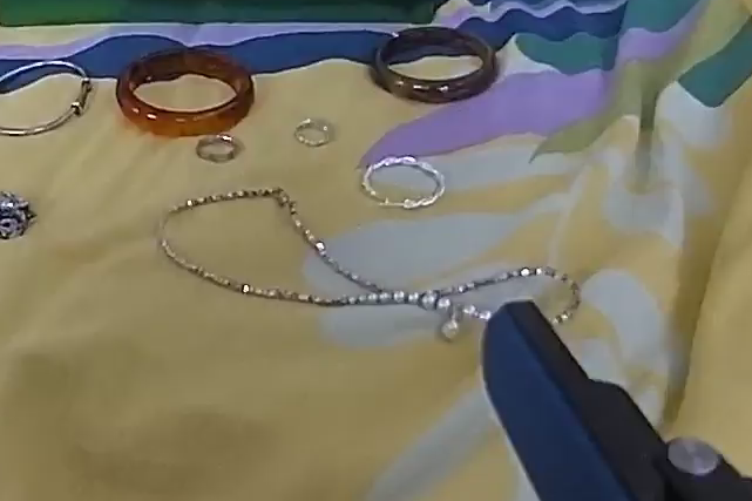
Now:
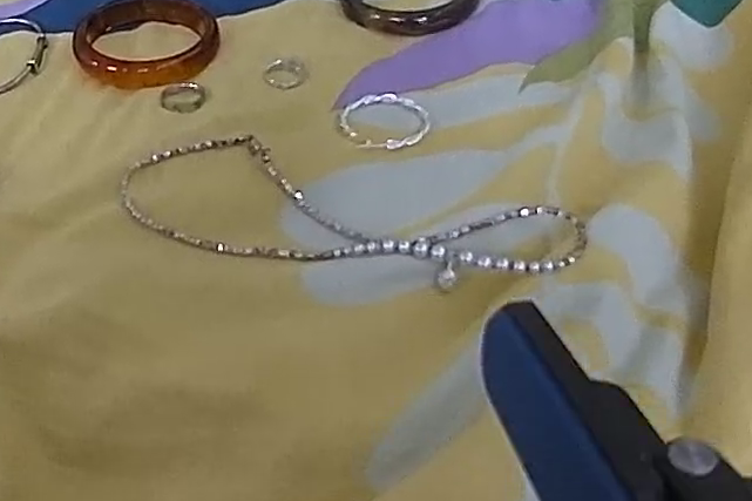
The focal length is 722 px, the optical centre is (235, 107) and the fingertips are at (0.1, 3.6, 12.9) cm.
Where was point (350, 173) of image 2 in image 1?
[369, 228]
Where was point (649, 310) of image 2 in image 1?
[633, 367]
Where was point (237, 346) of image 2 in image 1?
[257, 380]
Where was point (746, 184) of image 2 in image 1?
[731, 257]
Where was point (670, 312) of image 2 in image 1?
[652, 371]
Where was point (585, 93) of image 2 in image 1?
[591, 165]
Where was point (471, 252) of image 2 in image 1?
[473, 306]
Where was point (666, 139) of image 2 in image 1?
[662, 211]
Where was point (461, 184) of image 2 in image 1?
[470, 244]
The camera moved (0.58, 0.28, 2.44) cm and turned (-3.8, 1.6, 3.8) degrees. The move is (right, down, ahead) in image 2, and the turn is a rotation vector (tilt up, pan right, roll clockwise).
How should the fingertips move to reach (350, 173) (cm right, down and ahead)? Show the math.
In image 1: (369, 228)
Lens distortion: small
Corrected for the turn = (369, 228) rotated by (3.8, -1.6, -3.8) degrees = (353, 170)
Disparity in x = 353 − 350 = 3 px, too small to triangulate
Estimated depth ≈ 27.9 cm
Right of the camera = (x − centre x) × depth / focal length = (350 − 235) × 27.9 / 722 = 4.4 cm
Down from the camera = (y − centre y) × depth / focal length = (173 − 107) × 27.9 / 722 = 2.6 cm
Offset = (right, down, depth) − fingertips = (4.4, 2.6, 27.9) − (0.1, 3.6, 12.9) = (4.3, -1.0, 15.0) cm
Between the fingers? no
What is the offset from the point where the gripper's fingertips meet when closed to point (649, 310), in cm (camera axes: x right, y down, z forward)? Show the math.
In image 1: (633, 367)
Lens distortion: too large to triangulate
Estimated depth ≈ 20.3 cm
Right of the camera ≈ 13.7 cm
Down from the camera ≈ 6.7 cm
Offset = (right, down, depth) − fingertips = (13.7, 6.7, 20.3) − (0.1, 3.6, 12.9) = (13.6, 3.1, 7.4) cm
Between the fingers? no
